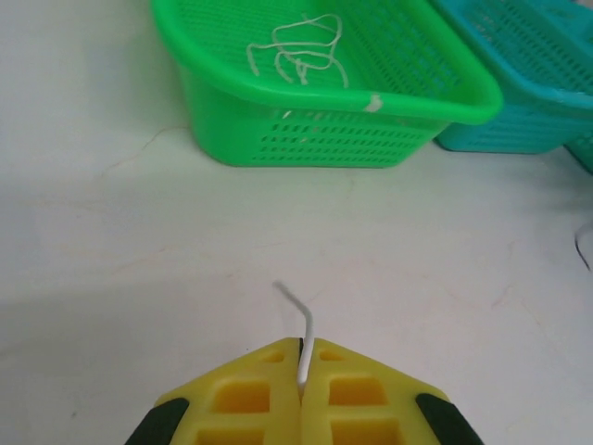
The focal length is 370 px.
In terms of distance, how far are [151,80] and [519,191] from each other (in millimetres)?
390

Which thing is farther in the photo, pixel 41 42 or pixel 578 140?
pixel 578 140

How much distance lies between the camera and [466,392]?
23.2 cm

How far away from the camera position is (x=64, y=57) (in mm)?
280

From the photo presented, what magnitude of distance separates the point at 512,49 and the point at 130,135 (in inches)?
20.95

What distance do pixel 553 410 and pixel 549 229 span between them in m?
0.199

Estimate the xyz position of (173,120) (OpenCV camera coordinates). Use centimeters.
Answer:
(-9.6, -7.9, 28.2)

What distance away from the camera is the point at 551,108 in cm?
32.9

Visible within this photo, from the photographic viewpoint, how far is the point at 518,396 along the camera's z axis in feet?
0.800

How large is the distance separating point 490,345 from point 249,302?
0.585ft

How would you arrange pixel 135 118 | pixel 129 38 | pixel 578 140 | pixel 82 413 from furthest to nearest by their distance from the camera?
pixel 578 140 > pixel 129 38 > pixel 135 118 > pixel 82 413

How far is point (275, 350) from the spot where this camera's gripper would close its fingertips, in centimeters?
1.3

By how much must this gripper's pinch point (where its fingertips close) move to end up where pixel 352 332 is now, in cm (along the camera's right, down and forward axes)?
(3.3, 3.4, 13.5)

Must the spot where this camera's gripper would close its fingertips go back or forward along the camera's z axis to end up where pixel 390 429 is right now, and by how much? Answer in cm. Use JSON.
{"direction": "back", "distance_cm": 3.4}

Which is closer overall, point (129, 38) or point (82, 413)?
point (82, 413)

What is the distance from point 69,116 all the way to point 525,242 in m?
0.403

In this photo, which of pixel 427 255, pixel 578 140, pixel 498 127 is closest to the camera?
pixel 427 255

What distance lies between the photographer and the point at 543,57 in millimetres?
485

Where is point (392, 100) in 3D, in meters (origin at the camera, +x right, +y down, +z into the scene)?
(0.056, -0.072, 0.215)

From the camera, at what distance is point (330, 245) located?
0.866ft

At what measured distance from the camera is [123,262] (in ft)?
0.671

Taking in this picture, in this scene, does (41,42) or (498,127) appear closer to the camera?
(41,42)

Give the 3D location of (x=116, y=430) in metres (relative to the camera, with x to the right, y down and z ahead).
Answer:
(-0.080, 0.093, 0.160)

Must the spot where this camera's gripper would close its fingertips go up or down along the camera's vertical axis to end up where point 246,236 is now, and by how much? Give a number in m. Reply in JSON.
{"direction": "up", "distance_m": 0.025}

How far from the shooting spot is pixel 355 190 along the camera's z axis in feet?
1.010

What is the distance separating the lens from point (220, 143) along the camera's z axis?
0.247 m

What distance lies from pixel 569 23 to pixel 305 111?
2.332ft
